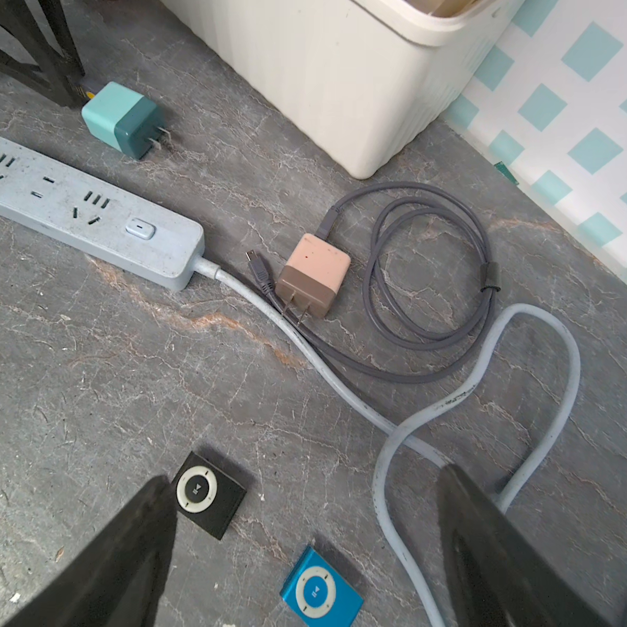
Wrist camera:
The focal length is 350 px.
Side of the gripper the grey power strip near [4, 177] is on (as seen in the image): left
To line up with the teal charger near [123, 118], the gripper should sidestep left.
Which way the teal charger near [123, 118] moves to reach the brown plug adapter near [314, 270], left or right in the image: right.
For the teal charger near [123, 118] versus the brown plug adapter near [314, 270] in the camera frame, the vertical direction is up.
